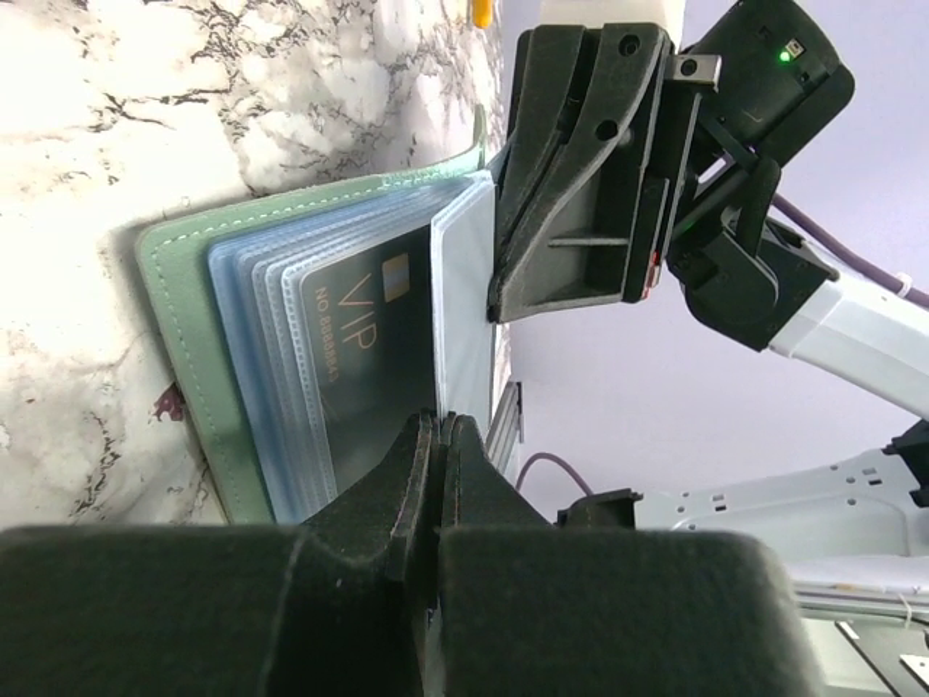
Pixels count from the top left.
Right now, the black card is 4cm from the gripper tips.
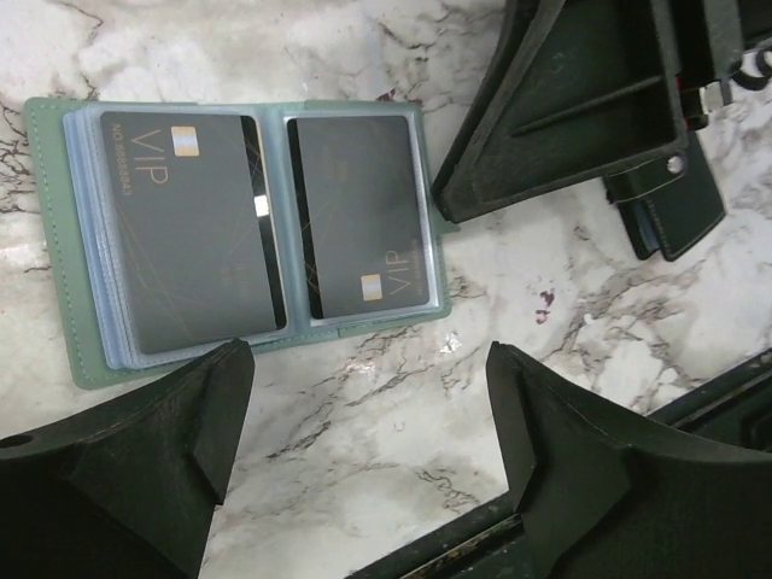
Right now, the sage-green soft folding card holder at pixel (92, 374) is 10cm from the gripper tips.
